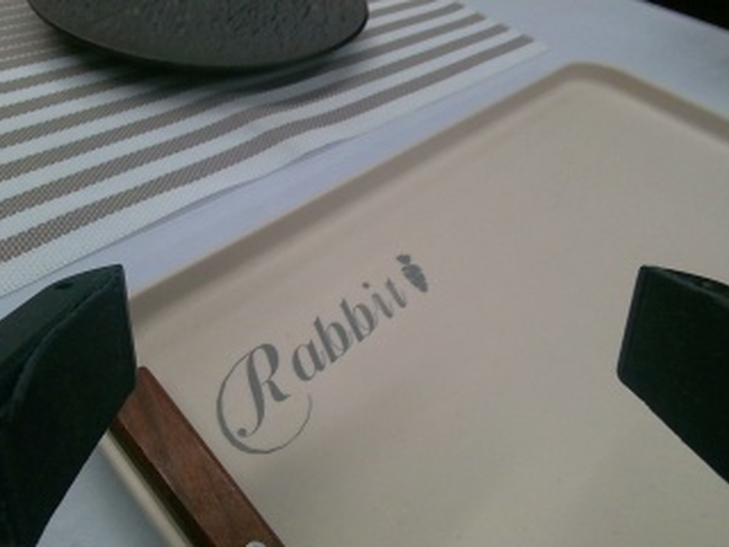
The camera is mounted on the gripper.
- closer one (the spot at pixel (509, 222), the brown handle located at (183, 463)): brown handle located at (183, 463)
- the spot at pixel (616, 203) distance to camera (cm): 26
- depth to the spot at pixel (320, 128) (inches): 10
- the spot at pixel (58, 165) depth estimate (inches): 8
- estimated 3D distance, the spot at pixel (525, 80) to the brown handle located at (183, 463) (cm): 33
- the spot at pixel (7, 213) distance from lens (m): 0.18
